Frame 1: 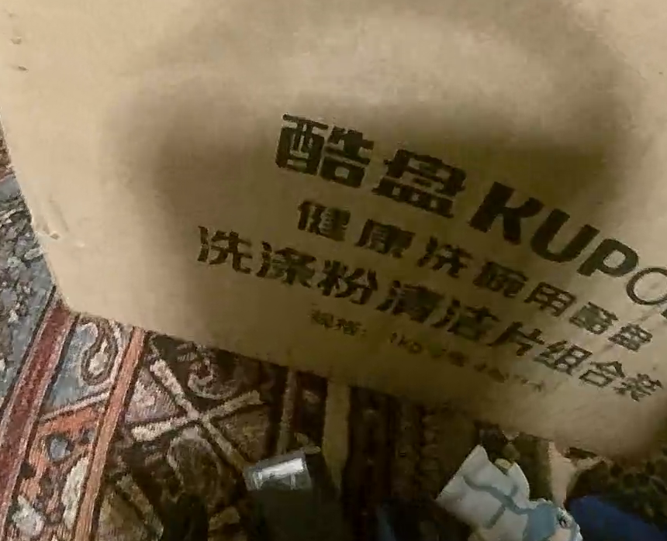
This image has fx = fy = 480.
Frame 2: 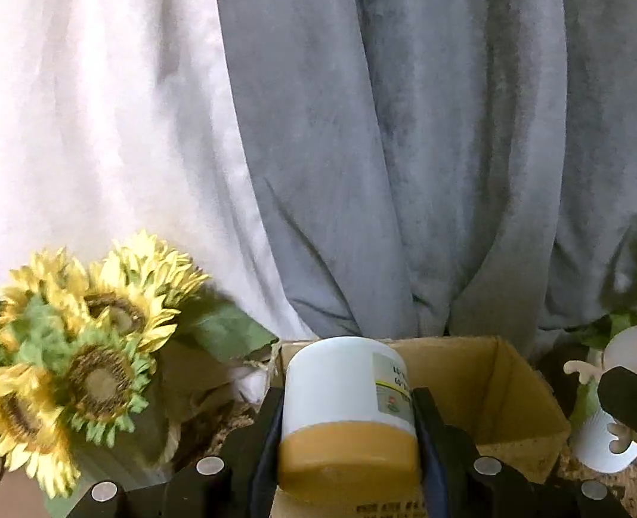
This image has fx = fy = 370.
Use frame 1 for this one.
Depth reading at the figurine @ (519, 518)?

11.6cm.

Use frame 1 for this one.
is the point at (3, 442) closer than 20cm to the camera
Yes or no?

Yes.

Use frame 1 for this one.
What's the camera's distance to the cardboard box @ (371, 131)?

7.9cm.

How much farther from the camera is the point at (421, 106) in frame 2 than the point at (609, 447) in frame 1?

15.4cm.

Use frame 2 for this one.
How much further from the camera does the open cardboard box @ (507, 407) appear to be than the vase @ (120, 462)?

6.3cm.

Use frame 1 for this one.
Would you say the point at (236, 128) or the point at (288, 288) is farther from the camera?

The point at (288, 288).

